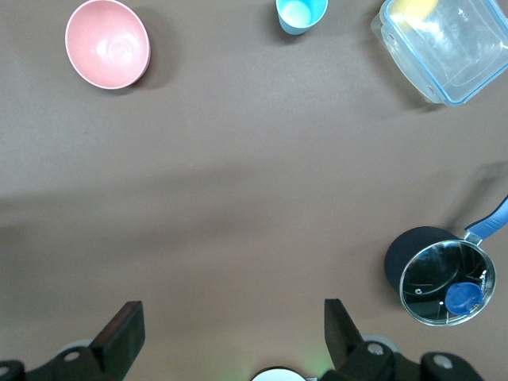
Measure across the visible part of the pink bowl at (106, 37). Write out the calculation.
Actual size: about 13.3 cm
Edges: (66, 44), (148, 44)
Size in the image = 148 - 66 = 82 px
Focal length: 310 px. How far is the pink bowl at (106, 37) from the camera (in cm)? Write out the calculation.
Depth = focal length * actual size / size in the image = 310 * 13.3 / 82 = 50.3 cm
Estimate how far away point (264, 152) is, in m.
0.58
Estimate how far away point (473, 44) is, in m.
0.49
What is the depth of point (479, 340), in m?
0.67
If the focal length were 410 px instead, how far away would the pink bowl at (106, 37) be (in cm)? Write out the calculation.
Depth = focal length * actual size / size in the image = 410 * 13.3 / 82 = 66.5 cm
